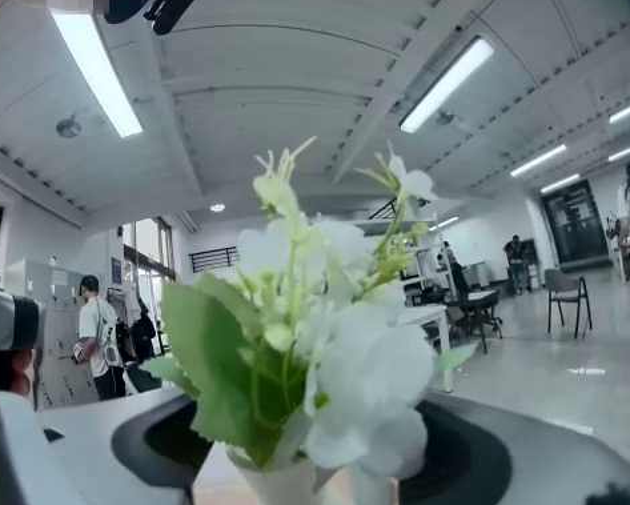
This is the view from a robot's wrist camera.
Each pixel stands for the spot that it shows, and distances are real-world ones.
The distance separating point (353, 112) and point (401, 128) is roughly 0.56 meters.
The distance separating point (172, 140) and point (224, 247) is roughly 3.75 meters.
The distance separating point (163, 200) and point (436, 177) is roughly 4.91 meters.
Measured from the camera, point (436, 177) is 3.90 meters away.
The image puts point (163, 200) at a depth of 2.38 meters.
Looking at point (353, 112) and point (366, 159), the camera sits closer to point (353, 112).
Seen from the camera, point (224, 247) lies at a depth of 5.05 meters.
